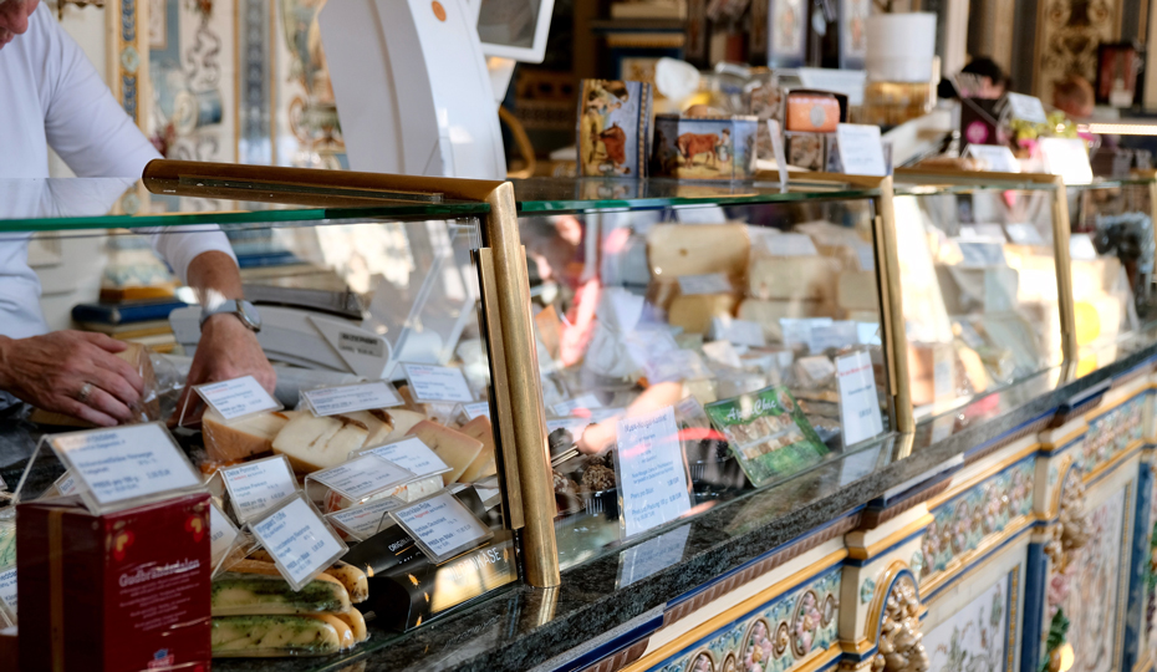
Of the herb-crusted cheese log seen at (275,595) and the illustrated product box seen at (704,147), the one sitting further away is the illustrated product box.
Along its longest axis, the illustrated product box seen at (704,147) measures 0.14 metres.
The span of the cheese label card seen at (125,463) along its longest direction is 0.10 metres.
The straight-line distance between the herb-crusted cheese log seen at (275,595) and the cheese label card seen at (125,463) is 0.19 metres.
